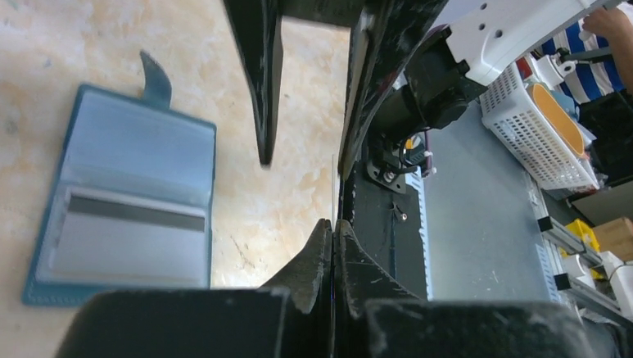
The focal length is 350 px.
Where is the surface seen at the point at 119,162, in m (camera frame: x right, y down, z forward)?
(-0.137, -0.011, 0.252)

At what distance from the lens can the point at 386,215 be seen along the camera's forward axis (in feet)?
1.378

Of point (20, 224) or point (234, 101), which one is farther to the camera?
point (234, 101)

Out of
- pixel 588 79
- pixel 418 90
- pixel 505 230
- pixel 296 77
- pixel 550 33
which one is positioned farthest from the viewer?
pixel 588 79

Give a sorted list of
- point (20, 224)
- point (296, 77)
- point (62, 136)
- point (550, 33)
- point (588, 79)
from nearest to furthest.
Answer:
point (20, 224)
point (62, 136)
point (550, 33)
point (296, 77)
point (588, 79)

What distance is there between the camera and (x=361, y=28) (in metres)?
0.173

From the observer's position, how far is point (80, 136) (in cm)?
24.4

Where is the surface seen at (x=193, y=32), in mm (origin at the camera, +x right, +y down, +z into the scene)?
(-123, -147, 360)

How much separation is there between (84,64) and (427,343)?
0.325 metres

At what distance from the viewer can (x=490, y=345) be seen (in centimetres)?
2.9

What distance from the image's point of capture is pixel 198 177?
0.284 meters

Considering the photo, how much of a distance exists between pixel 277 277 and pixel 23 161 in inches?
8.79

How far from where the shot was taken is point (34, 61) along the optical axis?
25.5 cm

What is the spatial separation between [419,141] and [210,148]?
0.341m

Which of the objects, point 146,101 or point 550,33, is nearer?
point 146,101

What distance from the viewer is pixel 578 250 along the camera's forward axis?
769 millimetres

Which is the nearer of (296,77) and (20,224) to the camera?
(20,224)

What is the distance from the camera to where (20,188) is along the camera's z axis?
219 millimetres

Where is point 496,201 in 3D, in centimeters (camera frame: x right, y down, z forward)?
(33.5, 4.3, 63.9)

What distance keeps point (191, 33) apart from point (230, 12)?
259 millimetres

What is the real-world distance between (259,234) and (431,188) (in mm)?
301

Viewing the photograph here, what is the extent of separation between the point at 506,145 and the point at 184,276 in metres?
0.762

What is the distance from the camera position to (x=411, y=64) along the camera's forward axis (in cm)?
40.7
